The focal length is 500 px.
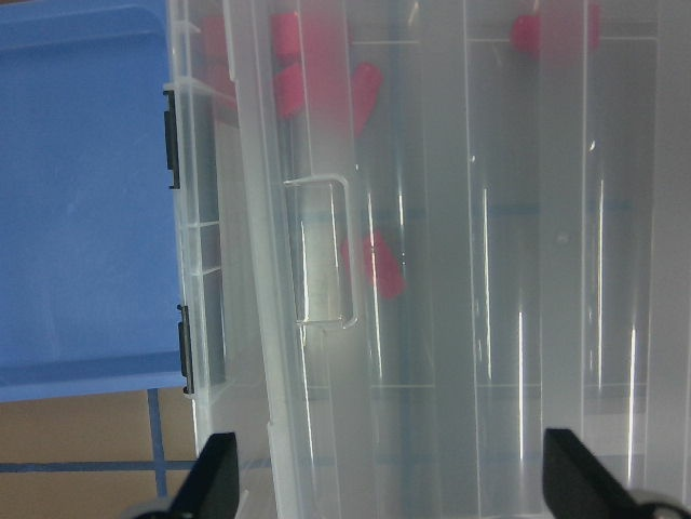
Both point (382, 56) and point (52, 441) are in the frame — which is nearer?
point (382, 56)

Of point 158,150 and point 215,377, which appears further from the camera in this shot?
point 158,150

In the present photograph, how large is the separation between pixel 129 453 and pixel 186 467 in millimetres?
57

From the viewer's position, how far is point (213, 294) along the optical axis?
0.30 metres

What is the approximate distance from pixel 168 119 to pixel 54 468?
1.329 ft

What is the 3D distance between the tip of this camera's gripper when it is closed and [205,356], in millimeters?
162

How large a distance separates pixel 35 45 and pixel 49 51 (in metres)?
0.01

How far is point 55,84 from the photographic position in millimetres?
434

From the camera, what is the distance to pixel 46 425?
0.49 m

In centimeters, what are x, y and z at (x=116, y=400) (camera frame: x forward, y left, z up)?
(48.0, 22.3, -13.3)

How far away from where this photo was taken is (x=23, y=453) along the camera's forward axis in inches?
19.38

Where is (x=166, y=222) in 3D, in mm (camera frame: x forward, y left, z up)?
(451, 163, 35)

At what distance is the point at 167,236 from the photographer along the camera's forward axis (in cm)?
45.3

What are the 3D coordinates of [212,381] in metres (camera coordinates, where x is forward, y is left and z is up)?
(0.297, 0.081, -0.071)

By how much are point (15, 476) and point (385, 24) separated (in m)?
0.55

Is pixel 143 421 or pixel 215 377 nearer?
pixel 215 377

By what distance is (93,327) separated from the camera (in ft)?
1.53

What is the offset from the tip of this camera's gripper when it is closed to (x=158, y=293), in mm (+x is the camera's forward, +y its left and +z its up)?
(301, 187, 28)

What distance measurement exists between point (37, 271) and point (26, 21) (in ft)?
0.70

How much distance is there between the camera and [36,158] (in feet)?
1.46

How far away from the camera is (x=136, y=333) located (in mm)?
467

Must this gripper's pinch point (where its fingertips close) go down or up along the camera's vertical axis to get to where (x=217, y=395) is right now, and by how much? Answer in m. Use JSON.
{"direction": "down", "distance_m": 0.025}

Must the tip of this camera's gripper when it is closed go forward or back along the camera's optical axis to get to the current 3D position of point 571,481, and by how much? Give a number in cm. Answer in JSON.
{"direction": "back", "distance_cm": 3.4}

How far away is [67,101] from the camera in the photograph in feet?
1.43

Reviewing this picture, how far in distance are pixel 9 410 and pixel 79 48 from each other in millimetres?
347

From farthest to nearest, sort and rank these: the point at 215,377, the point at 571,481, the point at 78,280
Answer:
the point at 78,280 > the point at 215,377 > the point at 571,481

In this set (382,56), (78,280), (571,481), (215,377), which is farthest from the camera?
(78,280)
